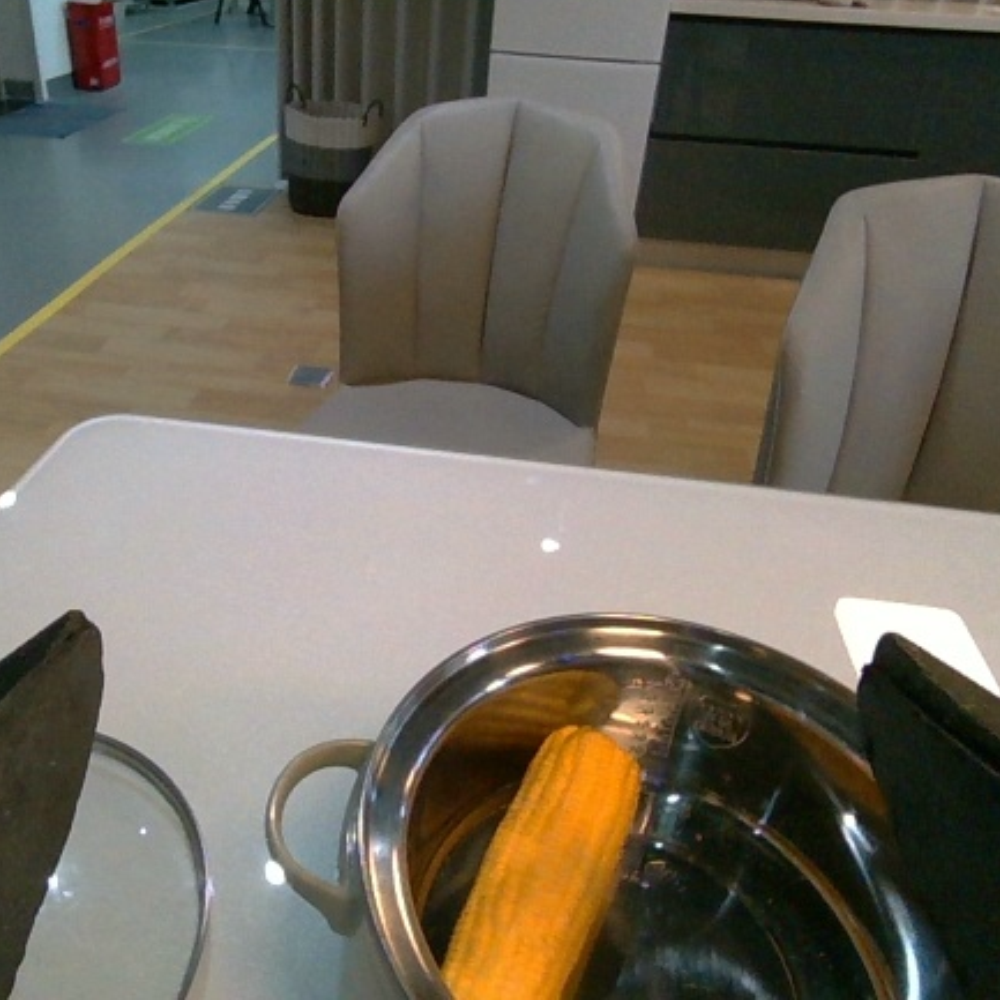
Q: my fingertips and the pot at column 416, row 749: how far apart in centimetres?
A: 28.2 cm
